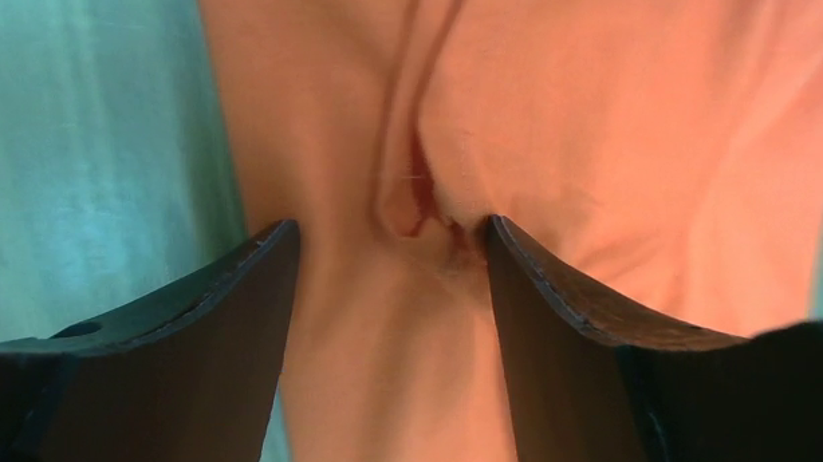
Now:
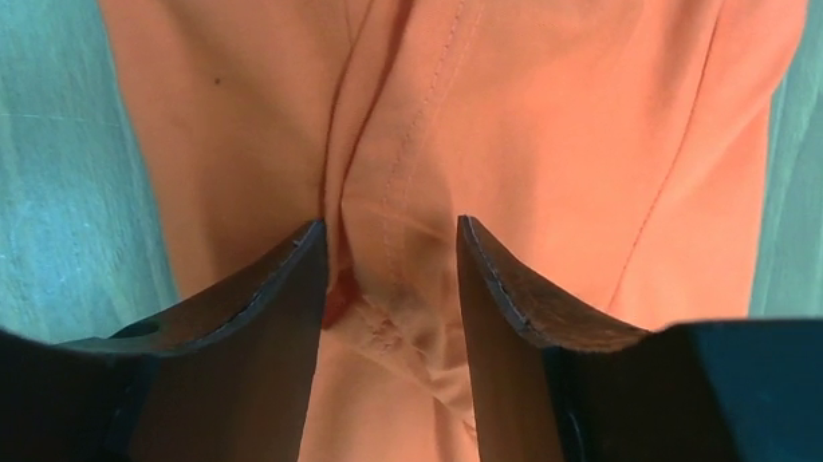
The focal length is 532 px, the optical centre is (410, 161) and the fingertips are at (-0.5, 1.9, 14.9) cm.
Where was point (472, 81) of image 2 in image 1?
out of view
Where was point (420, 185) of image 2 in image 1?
[495, 104]
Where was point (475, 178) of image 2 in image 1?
[548, 101]
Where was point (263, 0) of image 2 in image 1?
out of view
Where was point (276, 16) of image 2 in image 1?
out of view
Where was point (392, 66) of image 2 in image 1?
out of view
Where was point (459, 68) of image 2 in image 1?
out of view
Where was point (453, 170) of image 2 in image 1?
[527, 91]
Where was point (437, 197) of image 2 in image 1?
[512, 118]
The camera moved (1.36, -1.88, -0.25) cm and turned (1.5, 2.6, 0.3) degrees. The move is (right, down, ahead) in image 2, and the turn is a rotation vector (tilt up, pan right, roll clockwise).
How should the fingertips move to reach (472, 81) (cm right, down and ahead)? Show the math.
Same point in image 1: out of view, so can't triangulate
Depth ≈ 14.6 cm
Right of the camera = (x - centre x) * depth / focal length = (472 - 410) * 14.6 / 532 = 1.7 cm
Down from the camera = (y - centre y) * depth / focal length = (81 - 161) * 14.6 / 532 = -2.2 cm
From the fingertips = (right, down, depth) - fingertips = (1.7, -2.2, 14.6) - (-0.5, 1.9, 14.9) = (2.2, -4.1, -0.3) cm
Would the fingertips close on that exact spot? no
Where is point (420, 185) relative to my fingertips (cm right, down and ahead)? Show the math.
Same point in image 1: (495, 104)
Lens distortion: small
Corrected for the turn = (495, 104) rotated by (-1.5, -2.6, -0.3) degrees = (470, 118)
Parallax in y = 118 - 185 = -67 px
Pixels from centre = 118 - 161 = -43 px
Depth = (focal length * move down - pixels from centre * move ahead) / parallax = (532 * (-1.88) - (-43) * (-0.25)) / (-67) = (-1000.16 - 10.75) / (-67) = -1010.91 / (-67) = 15.1 cm
Right of the camera = (x - centre x) * depth / focal length = (420 - 410) * 15.1 / 532 = 0.3 cm
Down from the camera = (y - centre y) * depth / focal length = (185 - 161) * 15.1 / 532 = 0.7 cm
From the fingertips = (right, down, depth) - fingertips = (0.3, 0.7, 15.1) - (-0.5, 1.9, 14.9) = (0.8, -1.2, 0.2) cm
Would the fingertips close on that exact spot? maybe
